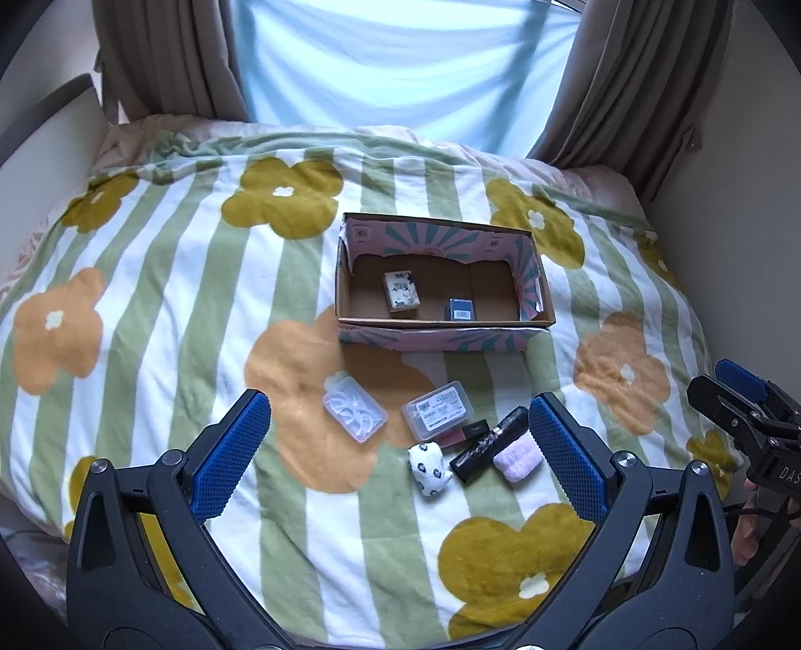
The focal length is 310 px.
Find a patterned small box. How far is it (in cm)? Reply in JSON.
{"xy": [401, 299], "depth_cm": 48.3}
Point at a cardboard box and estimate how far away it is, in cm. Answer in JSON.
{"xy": [441, 336], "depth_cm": 43.5}
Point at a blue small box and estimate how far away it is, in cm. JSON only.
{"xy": [461, 309], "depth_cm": 48.2}
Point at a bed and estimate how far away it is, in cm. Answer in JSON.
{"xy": [150, 280], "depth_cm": 41.4}
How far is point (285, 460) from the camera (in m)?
0.339
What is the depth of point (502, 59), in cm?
73.5
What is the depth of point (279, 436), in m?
0.355
